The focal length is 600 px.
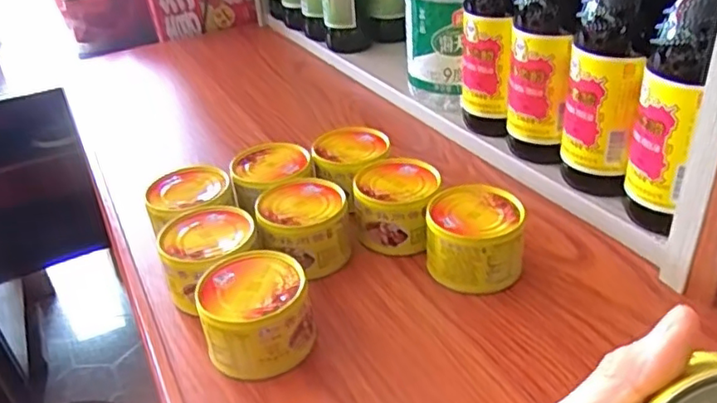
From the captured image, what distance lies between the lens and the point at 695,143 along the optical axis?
1.258 ft

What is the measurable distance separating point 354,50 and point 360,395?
0.680 metres

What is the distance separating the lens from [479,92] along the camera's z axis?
0.596 metres

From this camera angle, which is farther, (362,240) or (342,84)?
(342,84)

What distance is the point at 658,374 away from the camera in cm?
18.3

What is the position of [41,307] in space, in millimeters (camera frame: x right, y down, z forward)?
(-983, 329, 1868)

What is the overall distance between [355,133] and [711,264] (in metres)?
0.313

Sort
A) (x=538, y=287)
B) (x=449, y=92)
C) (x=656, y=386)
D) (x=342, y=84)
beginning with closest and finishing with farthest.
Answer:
(x=656, y=386), (x=538, y=287), (x=449, y=92), (x=342, y=84)

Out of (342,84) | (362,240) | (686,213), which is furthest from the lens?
(342,84)

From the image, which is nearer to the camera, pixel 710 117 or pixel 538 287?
pixel 710 117

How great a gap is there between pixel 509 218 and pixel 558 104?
13.6 cm

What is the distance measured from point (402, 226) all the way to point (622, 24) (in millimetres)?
219

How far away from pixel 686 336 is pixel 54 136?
4.412 ft

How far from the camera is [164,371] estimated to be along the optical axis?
0.405 m

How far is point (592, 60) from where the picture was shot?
0.453 meters

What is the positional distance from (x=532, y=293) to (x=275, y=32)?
2.754 ft

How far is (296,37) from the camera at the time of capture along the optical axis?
1.031 m

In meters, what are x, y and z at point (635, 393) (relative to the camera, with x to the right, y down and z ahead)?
(0.085, 0.059, 0.186)

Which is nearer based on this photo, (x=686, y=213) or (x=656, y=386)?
(x=656, y=386)

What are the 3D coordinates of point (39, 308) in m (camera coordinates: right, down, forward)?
(-0.986, 0.329, 1.858)

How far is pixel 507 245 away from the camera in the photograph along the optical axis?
16.61 inches

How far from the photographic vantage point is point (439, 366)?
38.5 centimetres

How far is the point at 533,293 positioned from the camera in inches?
17.39
